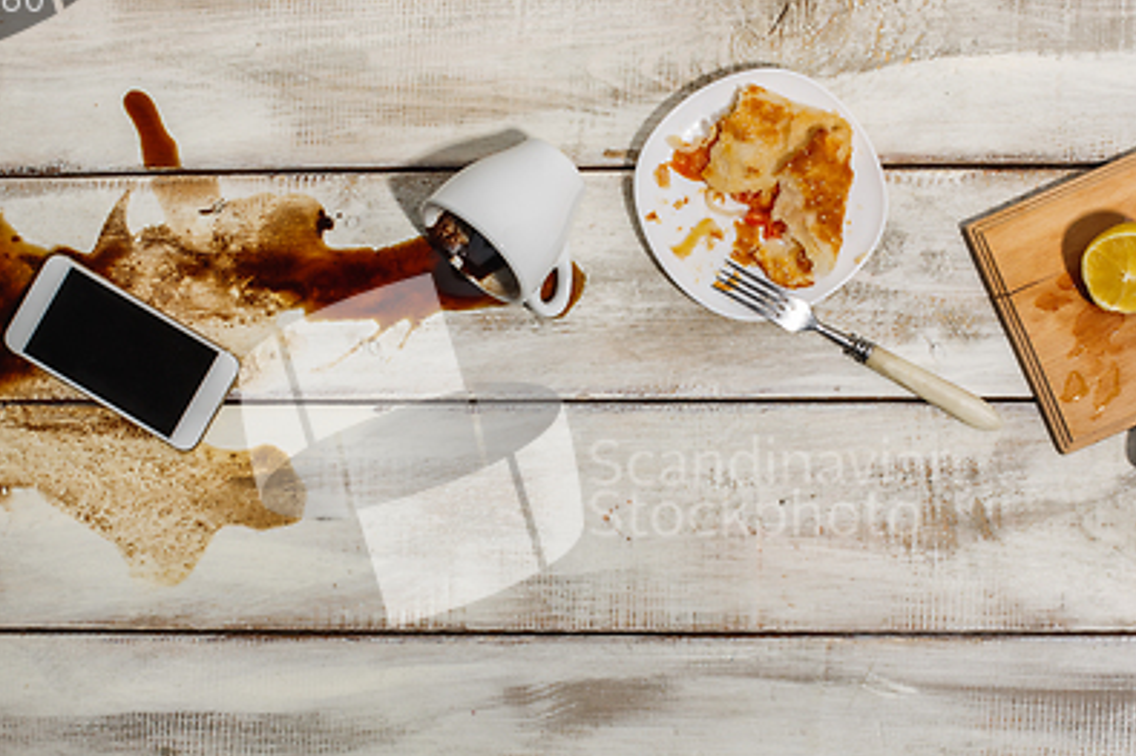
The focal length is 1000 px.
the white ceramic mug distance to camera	56.2 centimeters.
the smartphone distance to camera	64.2 centimeters.
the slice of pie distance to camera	62.3 centimeters.
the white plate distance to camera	62.8 centimeters.
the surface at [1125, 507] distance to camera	65.1 centimeters.
